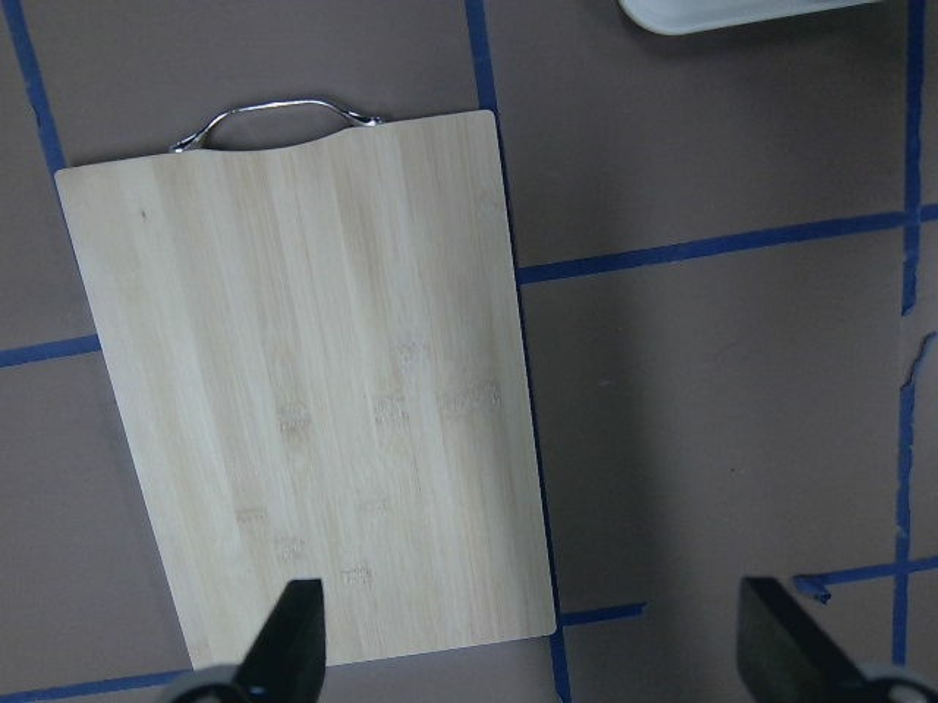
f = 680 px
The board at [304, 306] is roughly 0.241m across.
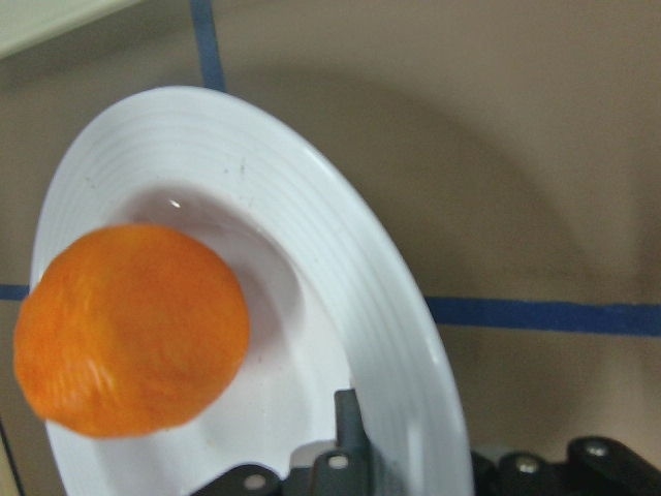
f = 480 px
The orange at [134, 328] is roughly 0.075m across.
